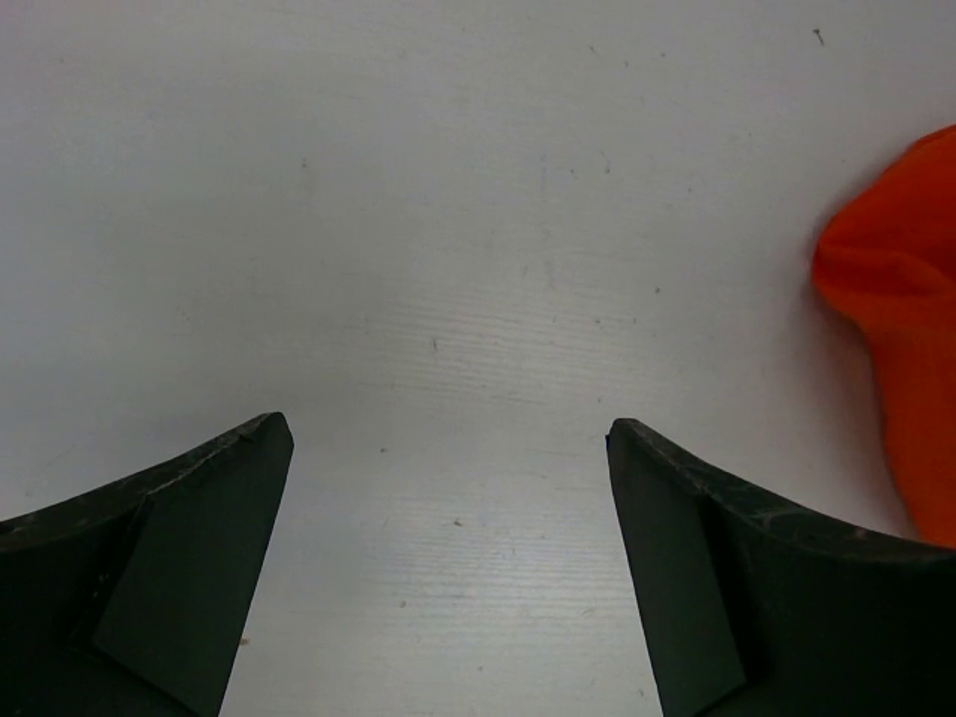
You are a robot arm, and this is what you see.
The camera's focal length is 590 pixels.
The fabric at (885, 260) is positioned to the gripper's right.
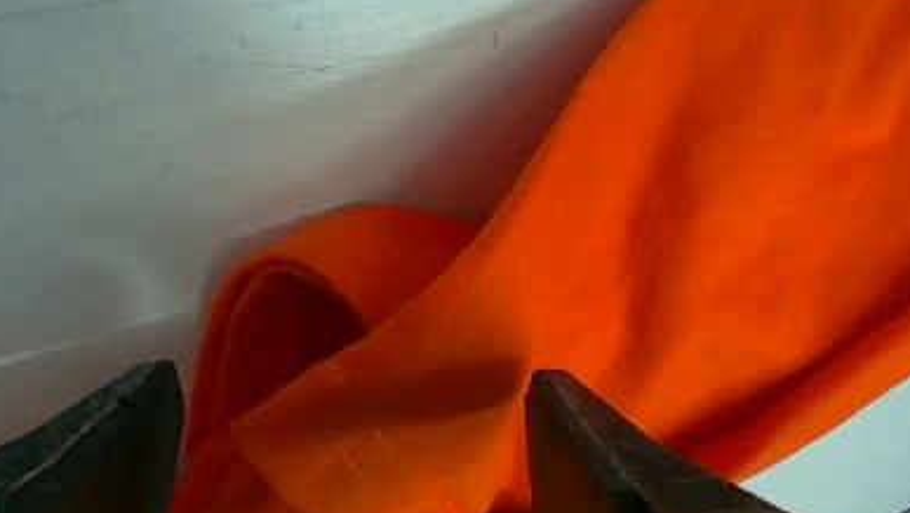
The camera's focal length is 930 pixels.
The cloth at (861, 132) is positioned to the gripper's right.
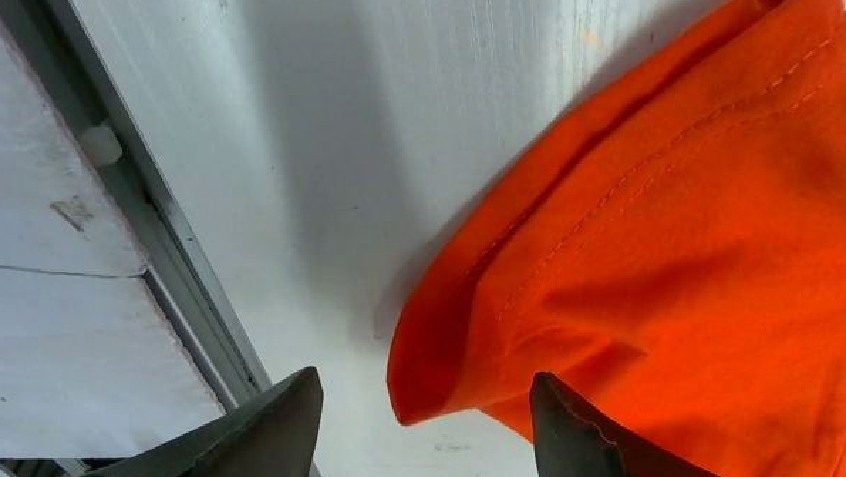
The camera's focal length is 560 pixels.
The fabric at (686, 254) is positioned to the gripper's right.
